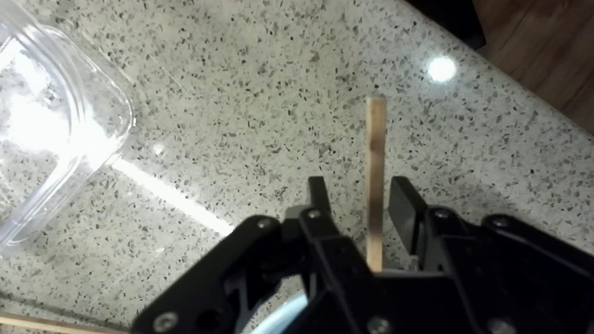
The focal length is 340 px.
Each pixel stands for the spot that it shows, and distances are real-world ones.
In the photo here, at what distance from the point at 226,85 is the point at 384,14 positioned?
11.5 centimetres

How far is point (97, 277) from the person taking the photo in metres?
0.264

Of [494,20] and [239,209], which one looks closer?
[239,209]

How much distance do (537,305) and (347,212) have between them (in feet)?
0.461

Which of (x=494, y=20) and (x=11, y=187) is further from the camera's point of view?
(x=494, y=20)

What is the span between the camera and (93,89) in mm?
236

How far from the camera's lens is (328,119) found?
235mm

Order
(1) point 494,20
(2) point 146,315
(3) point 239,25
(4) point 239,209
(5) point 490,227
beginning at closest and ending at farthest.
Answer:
(2) point 146,315 < (5) point 490,227 < (3) point 239,25 < (4) point 239,209 < (1) point 494,20

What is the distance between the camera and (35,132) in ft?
0.798

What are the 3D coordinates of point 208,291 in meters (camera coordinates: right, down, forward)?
(-0.024, 0.032, 0.088)

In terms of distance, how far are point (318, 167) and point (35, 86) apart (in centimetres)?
20.5

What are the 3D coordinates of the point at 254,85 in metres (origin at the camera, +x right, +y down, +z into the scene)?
(-0.031, -0.056, 0.232)

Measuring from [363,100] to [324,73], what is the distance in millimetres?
32

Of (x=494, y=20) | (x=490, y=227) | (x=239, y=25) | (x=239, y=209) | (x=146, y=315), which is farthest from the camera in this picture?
(x=494, y=20)

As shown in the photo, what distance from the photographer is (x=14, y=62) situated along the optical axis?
0.235 meters

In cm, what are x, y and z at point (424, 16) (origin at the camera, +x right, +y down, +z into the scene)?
(8.3, -10.1, 22.7)

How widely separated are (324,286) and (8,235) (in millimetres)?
284

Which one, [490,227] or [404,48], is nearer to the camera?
[490,227]

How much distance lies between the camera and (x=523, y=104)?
233 mm

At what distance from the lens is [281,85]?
0.760 ft

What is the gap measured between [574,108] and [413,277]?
133.3 cm

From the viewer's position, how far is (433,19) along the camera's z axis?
40.08 inches

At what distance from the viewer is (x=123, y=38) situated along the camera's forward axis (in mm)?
230
